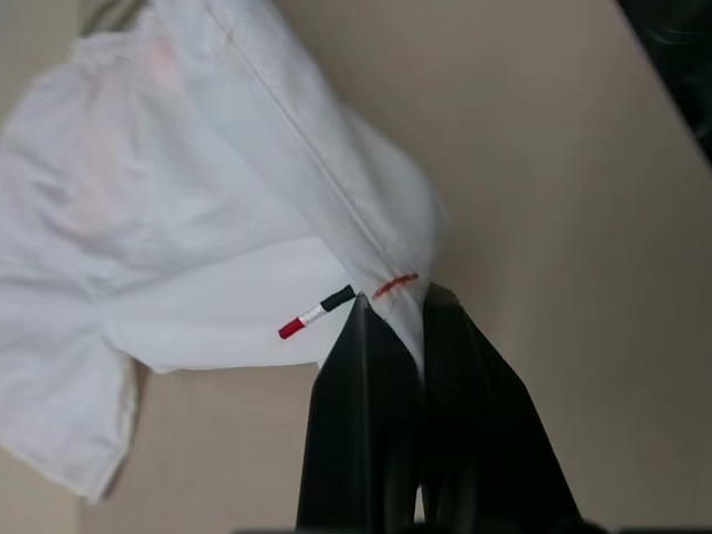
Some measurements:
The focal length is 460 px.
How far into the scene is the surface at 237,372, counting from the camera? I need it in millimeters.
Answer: approx. 214 millimeters
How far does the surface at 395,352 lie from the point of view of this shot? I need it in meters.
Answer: approx. 0.064 meters
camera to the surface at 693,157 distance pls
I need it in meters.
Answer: approx. 0.138 meters
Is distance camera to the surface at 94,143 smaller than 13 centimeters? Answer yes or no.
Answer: no
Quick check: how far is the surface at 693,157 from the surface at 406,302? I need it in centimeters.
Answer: approx. 12.5 centimeters
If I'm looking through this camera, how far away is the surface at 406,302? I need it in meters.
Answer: approx. 0.068 meters
